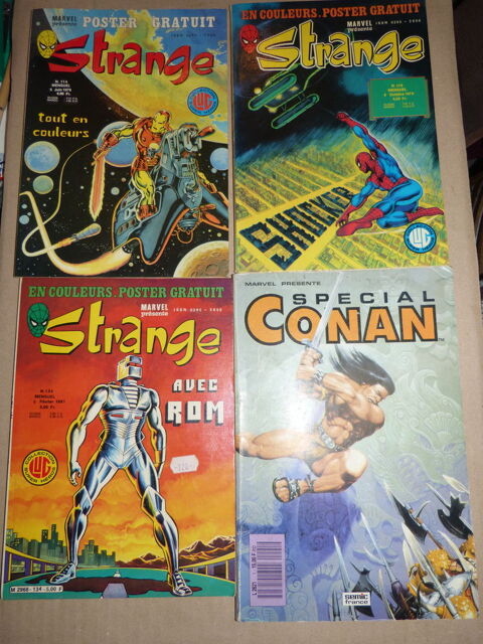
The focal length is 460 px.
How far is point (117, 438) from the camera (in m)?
0.375
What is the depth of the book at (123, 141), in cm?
41.2
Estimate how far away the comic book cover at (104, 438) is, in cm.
37.8
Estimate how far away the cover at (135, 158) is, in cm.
41.2
